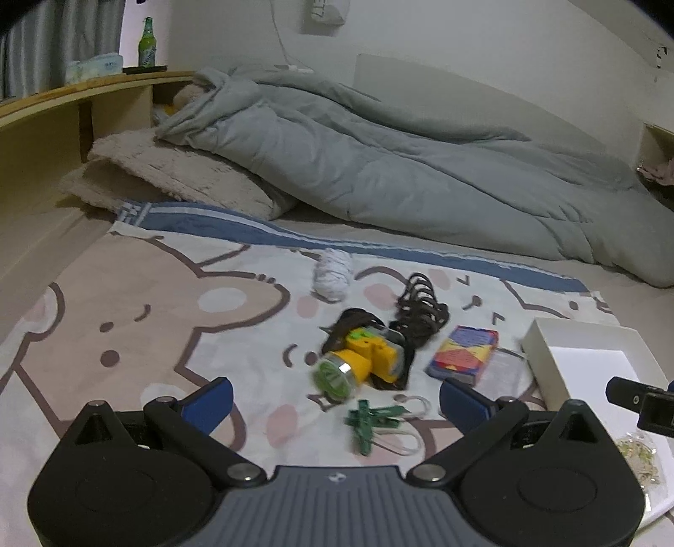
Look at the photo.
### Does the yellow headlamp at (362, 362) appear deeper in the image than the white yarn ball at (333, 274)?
no

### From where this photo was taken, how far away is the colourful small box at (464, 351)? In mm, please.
about 348mm

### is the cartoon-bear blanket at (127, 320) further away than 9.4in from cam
yes

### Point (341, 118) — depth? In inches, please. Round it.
about 26in

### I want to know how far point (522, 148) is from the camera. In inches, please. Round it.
about 32in

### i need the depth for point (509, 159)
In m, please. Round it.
about 0.75m

